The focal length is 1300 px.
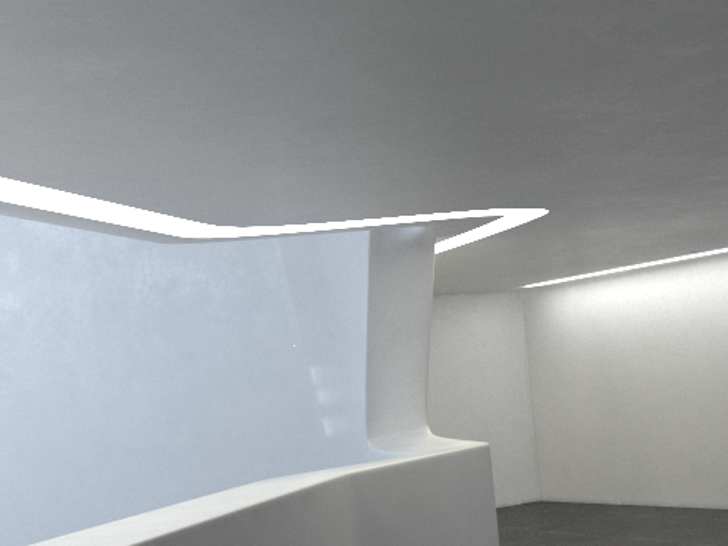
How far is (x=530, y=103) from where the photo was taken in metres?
7.15

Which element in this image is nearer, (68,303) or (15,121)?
(15,121)

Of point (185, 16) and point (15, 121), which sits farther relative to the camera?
point (15, 121)

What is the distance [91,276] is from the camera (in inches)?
766

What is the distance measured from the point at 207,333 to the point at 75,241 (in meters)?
2.84

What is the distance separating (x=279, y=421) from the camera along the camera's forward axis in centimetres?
1740

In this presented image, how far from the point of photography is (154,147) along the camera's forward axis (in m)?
7.13

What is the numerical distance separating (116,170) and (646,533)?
11.9 m

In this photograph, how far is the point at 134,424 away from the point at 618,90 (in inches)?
518

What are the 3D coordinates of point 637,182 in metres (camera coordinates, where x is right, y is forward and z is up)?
(2.27, 10.74, 0.76)

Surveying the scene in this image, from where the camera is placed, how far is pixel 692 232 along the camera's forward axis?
15321 millimetres

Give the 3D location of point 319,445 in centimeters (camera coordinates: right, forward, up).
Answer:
(-58, 1701, -225)

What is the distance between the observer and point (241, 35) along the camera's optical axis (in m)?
5.24

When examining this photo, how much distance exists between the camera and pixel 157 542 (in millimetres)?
7569

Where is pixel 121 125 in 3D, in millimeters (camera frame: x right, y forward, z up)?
(-1161, 6552, 704)

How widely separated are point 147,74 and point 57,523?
15385mm

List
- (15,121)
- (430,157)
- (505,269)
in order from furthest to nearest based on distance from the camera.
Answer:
(505,269) → (430,157) → (15,121)

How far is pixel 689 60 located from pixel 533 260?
10976 millimetres

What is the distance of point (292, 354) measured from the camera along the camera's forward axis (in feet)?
56.7

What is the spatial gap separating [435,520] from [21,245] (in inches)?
410

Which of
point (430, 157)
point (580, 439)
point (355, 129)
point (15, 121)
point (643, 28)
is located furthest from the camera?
point (580, 439)

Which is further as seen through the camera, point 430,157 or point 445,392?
point 445,392

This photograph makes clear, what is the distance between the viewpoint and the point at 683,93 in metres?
7.37
